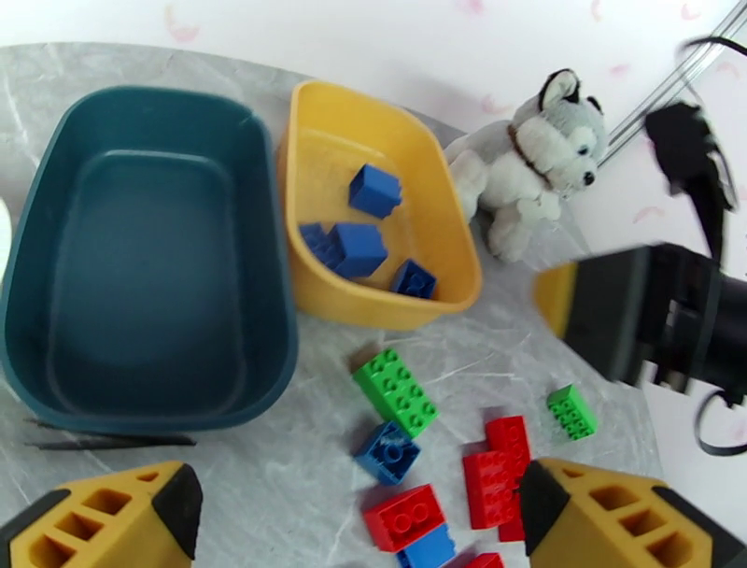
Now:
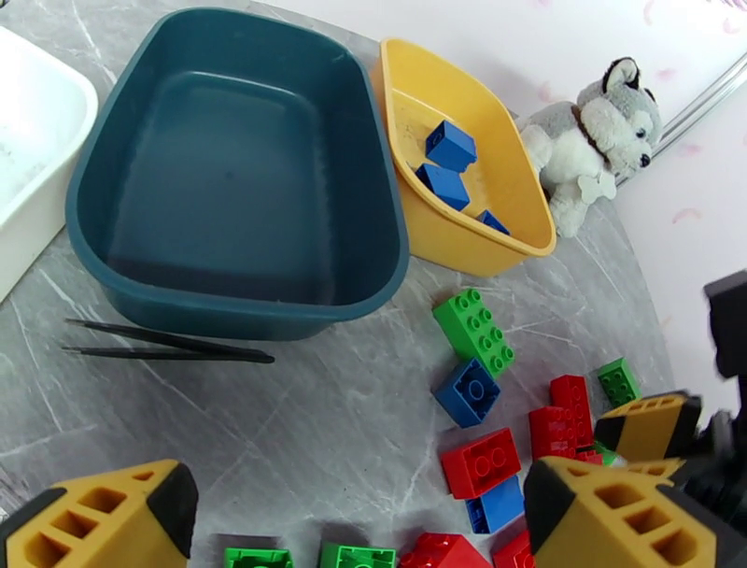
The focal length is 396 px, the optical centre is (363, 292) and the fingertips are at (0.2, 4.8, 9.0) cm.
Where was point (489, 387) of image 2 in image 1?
[408, 448]
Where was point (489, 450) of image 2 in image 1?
[410, 507]
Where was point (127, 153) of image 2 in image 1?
[51, 254]
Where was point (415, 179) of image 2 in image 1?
[312, 259]
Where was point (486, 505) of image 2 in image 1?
[411, 555]
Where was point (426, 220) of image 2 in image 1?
[329, 295]
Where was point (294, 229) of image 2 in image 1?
[208, 314]
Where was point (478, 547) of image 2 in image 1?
out of view
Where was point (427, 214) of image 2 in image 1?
[328, 290]
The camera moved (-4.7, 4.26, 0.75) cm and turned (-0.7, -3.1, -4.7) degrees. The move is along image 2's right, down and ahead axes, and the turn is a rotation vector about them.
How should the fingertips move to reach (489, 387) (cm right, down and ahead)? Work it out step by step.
In image 1: (408, 448)
Lens distortion: too large to triangulate
Estimated depth ≈ 24.7 cm
Right of the camera ≈ 8.4 cm
Down from the camera ≈ 6.3 cm
Offset = (right, down, depth) − fingertips = (8.4, 6.3, 24.7) − (0.2, 4.8, 9.0) = (8.2, 1.5, 15.7) cm
Between the fingers? no
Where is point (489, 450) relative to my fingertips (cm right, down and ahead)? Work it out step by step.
In image 1: (410, 507)
Lens distortion: too large to triangulate
Estimated depth ≈ 22.1 cm
Right of the camera ≈ 7.8 cm
Down from the camera ≈ 9.8 cm
Offset = (right, down, depth) − fingertips = (7.8, 9.8, 22.1) − (0.2, 4.8, 9.0) = (7.6, 5.0, 13.1) cm
Between the fingers? no
